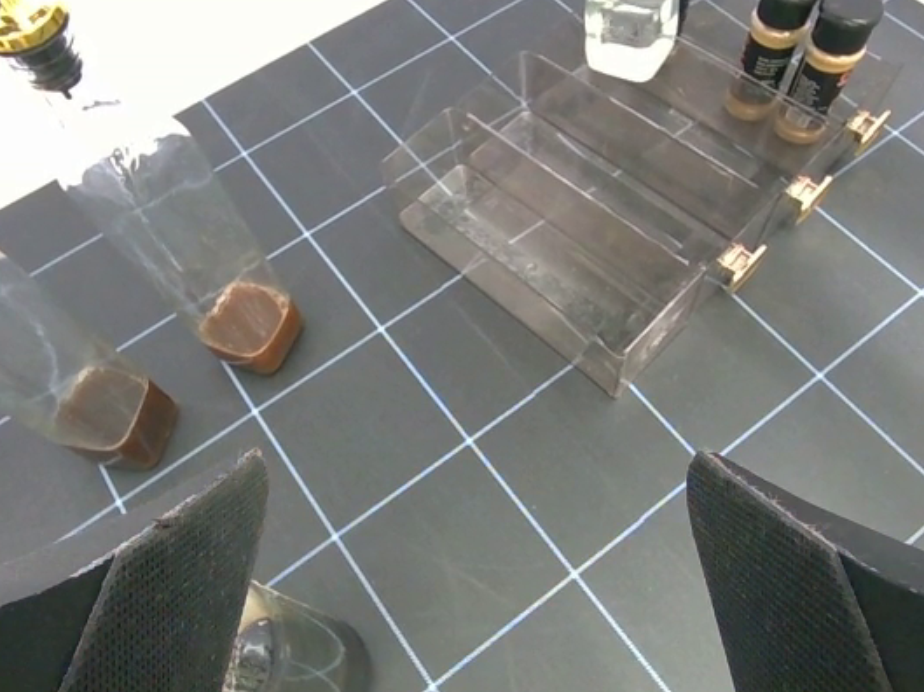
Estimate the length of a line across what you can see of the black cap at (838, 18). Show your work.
Real size ≈ 3.5 cm
Edge pixels: (820, 12), (871, 29)
Size in pixels = sqrt((871 - 820)^2 + (29 - 12)^2) = 54 px
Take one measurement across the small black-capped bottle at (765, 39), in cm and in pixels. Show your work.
Real size ≈ 3.5 cm
Edge pixels: (749, 34), (795, 50)
Size in pixels = sqrt((795 - 749)^2 + (50 - 34)^2) = 49 px
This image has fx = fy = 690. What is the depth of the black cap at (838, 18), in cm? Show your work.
Distance from the camera = focal length * real size / size in pixels = 690 * 3.5 / 54 = 44.7 cm
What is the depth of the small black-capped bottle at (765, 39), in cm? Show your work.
Distance from the camera = focal length * real size / size in pixels = 690 * 3.5 / 49 = 49.3 cm
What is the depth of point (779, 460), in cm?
43.4
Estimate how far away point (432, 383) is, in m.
0.471
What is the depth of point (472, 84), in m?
0.592
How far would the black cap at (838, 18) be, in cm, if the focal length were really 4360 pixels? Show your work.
Distance from the camera = focal length * real size / size in pixels = 4360 * 3.5 / 54 = 282.6 cm
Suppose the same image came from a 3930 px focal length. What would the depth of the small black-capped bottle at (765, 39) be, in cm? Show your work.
Distance from the camera = focal length * real size / size in pixels = 3930 * 3.5 / 49 = 280.7 cm
